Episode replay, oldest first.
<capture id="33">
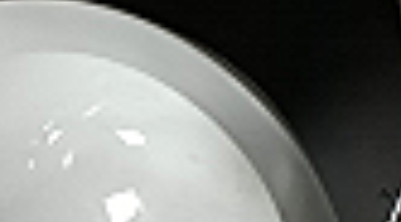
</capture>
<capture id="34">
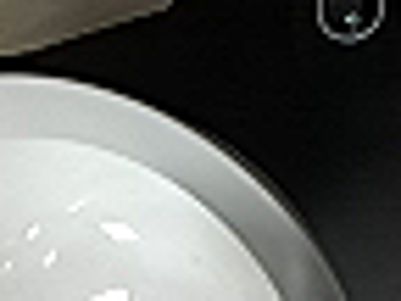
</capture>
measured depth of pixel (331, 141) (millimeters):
405
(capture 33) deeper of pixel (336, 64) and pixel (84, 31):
pixel (336, 64)
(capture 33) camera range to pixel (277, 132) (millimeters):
165
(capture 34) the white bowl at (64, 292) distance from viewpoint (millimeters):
175
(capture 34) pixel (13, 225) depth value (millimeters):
175
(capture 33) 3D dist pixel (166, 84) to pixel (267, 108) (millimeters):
41
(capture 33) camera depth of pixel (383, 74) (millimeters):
381
